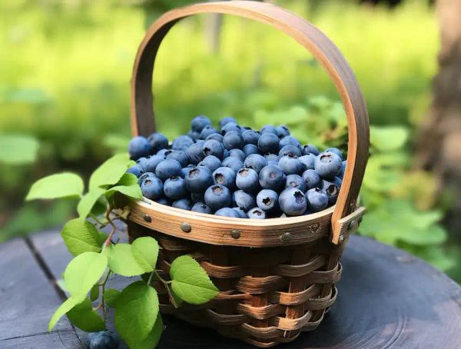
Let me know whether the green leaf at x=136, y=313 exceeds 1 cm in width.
Yep
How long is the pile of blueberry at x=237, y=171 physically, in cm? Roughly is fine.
I'd put the pile of blueberry at x=237, y=171 at 12 cm.
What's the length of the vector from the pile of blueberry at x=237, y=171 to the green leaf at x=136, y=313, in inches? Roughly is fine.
Approximately 4 in.
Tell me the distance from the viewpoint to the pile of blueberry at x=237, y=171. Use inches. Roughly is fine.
Estimated at 19 in.
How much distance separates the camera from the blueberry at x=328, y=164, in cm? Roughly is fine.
47 cm.
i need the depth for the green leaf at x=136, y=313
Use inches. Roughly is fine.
The depth is 18 in.
